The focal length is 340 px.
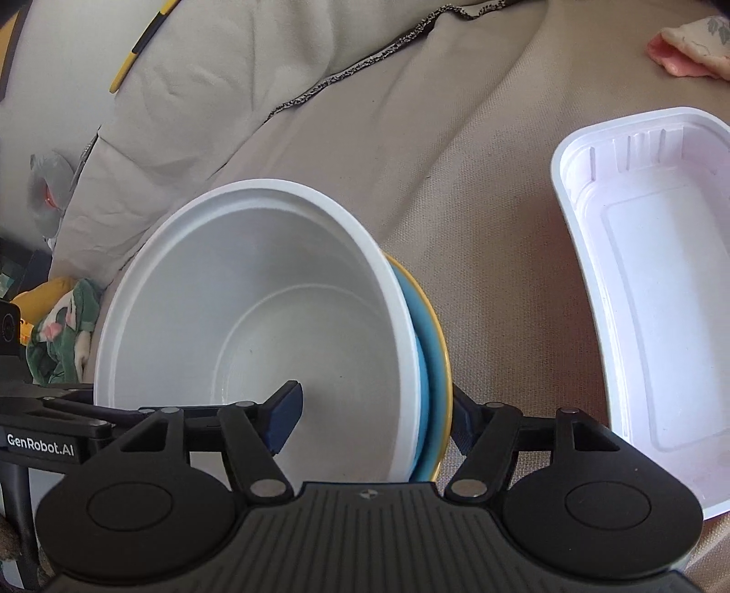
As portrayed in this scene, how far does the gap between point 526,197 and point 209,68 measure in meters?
0.521

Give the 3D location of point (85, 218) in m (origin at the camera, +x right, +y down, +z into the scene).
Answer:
(-0.846, -0.265, 0.728)

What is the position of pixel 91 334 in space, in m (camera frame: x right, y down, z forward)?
(-0.934, 0.089, 0.869)

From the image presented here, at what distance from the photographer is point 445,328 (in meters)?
0.180

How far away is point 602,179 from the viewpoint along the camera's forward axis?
138 millimetres

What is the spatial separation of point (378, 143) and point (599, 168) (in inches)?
7.39

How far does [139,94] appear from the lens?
0.425 meters

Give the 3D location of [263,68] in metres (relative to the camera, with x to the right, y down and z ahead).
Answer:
(-0.158, -0.360, 0.402)

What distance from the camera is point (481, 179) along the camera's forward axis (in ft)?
0.631

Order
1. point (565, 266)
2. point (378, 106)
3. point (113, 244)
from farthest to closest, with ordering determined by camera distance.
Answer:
point (113, 244) > point (378, 106) > point (565, 266)

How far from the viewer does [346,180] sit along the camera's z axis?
0.904ft

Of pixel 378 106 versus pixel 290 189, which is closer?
pixel 290 189

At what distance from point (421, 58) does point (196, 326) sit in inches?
12.95

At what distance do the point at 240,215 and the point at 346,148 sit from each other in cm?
22.0

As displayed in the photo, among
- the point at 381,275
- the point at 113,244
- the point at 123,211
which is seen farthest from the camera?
the point at 113,244

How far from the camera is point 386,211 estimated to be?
232 mm

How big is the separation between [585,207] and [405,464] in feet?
0.515

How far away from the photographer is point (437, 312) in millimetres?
185

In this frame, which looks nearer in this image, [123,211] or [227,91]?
[227,91]

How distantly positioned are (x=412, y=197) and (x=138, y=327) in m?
0.180

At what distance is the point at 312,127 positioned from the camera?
36.2 cm

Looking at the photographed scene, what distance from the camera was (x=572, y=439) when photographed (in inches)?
2.57

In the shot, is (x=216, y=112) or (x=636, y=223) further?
(x=216, y=112)
